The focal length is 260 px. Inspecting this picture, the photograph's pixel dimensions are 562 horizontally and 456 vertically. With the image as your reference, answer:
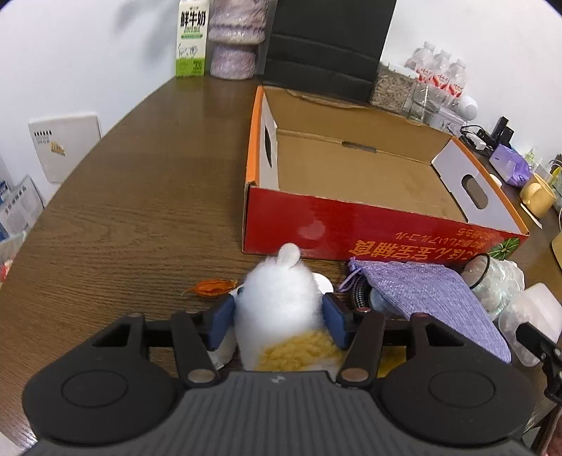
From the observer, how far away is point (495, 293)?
16.8 cm

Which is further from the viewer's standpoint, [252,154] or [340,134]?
[340,134]

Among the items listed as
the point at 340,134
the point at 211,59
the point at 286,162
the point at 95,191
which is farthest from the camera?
the point at 211,59

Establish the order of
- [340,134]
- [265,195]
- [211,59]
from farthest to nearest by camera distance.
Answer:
[211,59], [340,134], [265,195]

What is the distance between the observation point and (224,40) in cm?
45.3

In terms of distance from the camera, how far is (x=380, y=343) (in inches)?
2.95

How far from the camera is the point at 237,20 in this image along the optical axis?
41.6 centimetres

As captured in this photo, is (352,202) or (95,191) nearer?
(352,202)

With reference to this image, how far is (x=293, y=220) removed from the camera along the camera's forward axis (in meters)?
0.184

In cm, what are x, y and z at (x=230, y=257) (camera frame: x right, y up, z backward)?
(-4.1, -1.9, -21.8)

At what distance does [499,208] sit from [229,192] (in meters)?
0.349

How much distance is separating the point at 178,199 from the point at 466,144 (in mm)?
761

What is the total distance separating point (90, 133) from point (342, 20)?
34.88 inches

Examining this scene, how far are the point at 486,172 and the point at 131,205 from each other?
459 mm

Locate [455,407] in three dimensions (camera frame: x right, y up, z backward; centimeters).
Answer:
(4.0, -3.9, -3.9)

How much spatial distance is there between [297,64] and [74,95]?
2.510ft

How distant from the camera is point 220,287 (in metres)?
0.185

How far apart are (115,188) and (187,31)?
0.465 m

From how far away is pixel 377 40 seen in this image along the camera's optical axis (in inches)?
17.33

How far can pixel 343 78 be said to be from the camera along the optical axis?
0.522 metres

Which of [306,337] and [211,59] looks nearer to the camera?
[306,337]

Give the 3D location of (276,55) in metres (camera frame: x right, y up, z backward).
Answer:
(-0.006, 0.405, -0.493)

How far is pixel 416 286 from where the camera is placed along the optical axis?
19.0 centimetres
